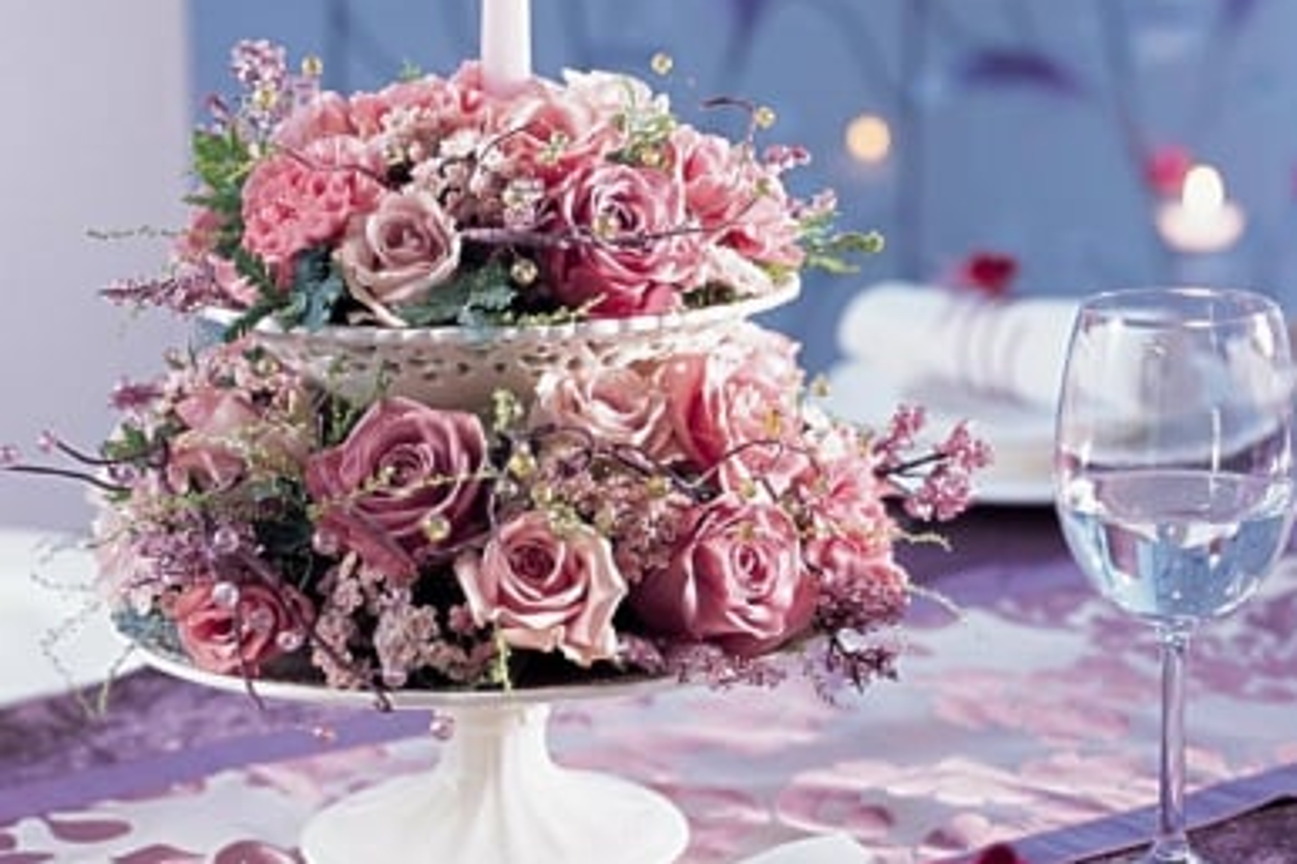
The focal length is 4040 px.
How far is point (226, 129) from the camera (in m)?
1.436
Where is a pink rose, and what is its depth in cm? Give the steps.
Pixel: (401, 485)
Endpoints: (320, 532), (485, 438)
Apparent size = √((485 - 320)² + (532 - 438)²) = 190 px
Real size ≈ 6.4 cm
Distance = focal length × real size / apparent size = 4040 × 6.4 / 190 = 136.1 cm
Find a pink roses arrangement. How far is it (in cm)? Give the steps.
Pixel: (525, 455)
Endpoints: (1, 455), (969, 475)
Apparent size = √((969 - 1)² + (475 - 455)²) = 968 px
Real size ≈ 33.4 cm
Distance = focal length × real size / apparent size = 4040 × 33.4 / 968 = 139.4 cm
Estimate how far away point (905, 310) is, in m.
2.039
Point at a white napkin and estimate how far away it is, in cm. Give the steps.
Pixel: (962, 337)
Endpoints: (841, 321), (1063, 354)
Apparent size = √((1063 - 841)² + (354 - 321)²) = 224 px
Real size ≈ 11.1 cm
Distance = focal length × real size / apparent size = 4040 × 11.1 / 224 = 200.2 cm
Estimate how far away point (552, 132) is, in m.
1.406
